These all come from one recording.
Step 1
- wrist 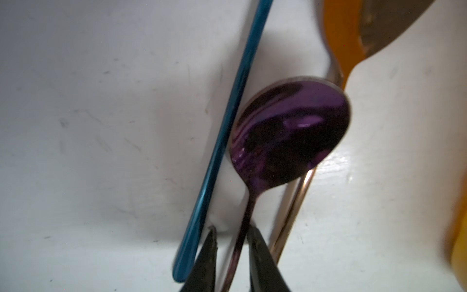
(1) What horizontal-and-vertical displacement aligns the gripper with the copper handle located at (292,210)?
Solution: right 3.2 centimeters, up 1.9 centimeters
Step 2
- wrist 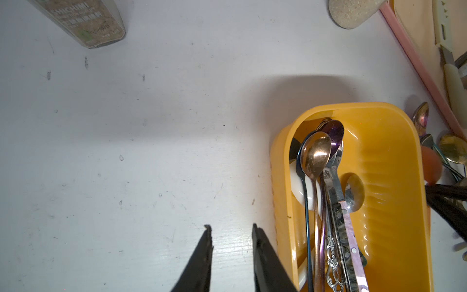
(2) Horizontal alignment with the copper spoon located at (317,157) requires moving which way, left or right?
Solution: right
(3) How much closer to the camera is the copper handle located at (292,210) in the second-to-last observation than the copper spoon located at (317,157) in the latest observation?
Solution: 10.7 centimeters
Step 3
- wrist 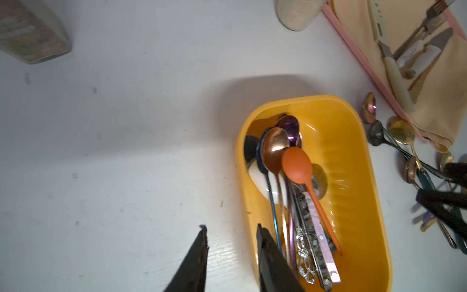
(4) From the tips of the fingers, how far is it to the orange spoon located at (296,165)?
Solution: 13.9 centimeters
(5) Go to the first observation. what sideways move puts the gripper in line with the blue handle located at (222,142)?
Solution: left 0.5 centimeters
